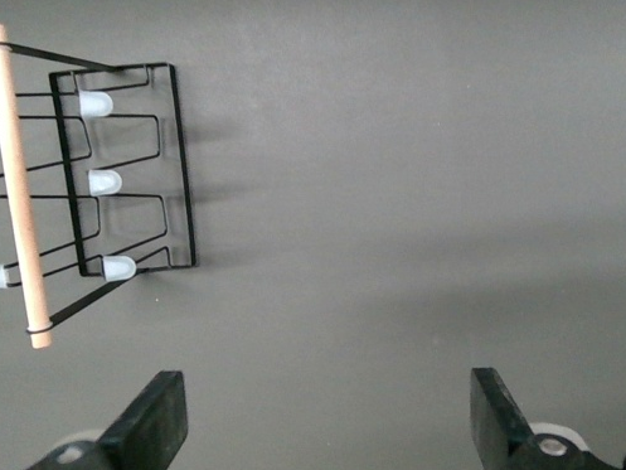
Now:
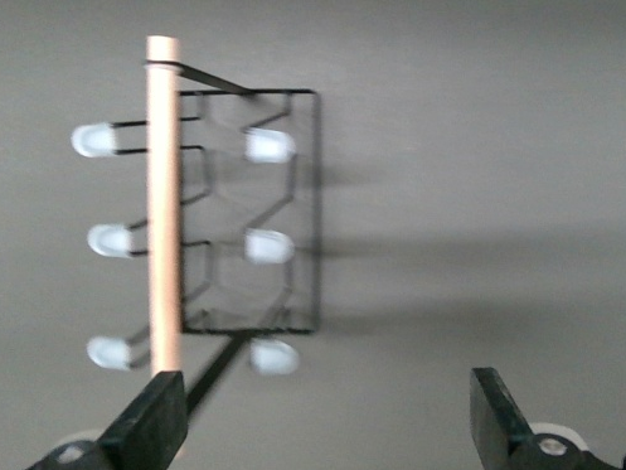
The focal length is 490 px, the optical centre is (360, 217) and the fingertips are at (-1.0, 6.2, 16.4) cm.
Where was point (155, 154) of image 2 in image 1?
out of view
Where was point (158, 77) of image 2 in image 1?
out of view
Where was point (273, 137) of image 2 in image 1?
[99, 97]
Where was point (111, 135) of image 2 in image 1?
out of view
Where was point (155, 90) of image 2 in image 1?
out of view
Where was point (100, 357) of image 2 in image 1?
out of view
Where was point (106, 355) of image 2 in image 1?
out of view
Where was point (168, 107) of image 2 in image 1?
[3, 81]
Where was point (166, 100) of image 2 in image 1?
[2, 75]
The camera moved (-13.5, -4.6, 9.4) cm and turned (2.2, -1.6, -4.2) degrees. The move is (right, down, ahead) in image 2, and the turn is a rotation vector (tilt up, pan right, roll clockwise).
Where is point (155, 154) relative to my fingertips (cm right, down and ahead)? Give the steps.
Same point in image 1: out of view, so can't triangulate
Depth: about 27.8 cm
Right of the camera = (x - centre x) * depth / focal length = (155 - 360) * 27.8 / 490 = -11.6 cm
Down from the camera = (y - centre y) * depth / focal length = (154 - 217) * 27.8 / 490 = -3.6 cm
Offset = (right, down, depth) - fingertips = (-11.6, -3.6, 27.8) - (-1.0, 6.2, 16.4) = (-10.6, -9.8, 11.4) cm
Is that point where the fingertips would close? no
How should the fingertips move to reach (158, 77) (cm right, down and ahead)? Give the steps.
Same point in image 1: out of view, so can't triangulate
Depth: about 27.1 cm
Right of the camera = (x - centre x) * depth / focal length = (158 - 360) * 27.1 / 490 = -11.2 cm
Down from the camera = (y - centre y) * depth / focal length = (77 - 217) * 27.1 / 490 = -7.7 cm
Offset = (right, down, depth) - fingertips = (-11.2, -7.7, 27.1) - (-1.0, 6.2, 16.4) = (-10.2, -13.9, 10.7) cm
Is that point where the fingertips would close? no
